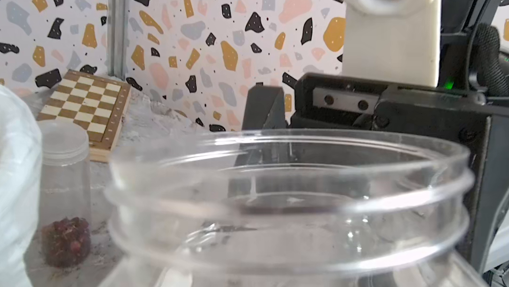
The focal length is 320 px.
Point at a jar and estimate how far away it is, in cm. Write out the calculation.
Position in the image: (64, 216)
Edges: (63, 120), (64, 266)
Span in the image = √((64 - 63)² + (266 - 120)²) = 146 px
True span ≈ 17.7 cm
Distance from the camera = focal length · true span / span in the image = 320 · 17.7 / 146 = 38.8 cm
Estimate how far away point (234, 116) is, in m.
0.768
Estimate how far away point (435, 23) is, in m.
0.131
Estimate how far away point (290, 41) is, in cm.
66.3
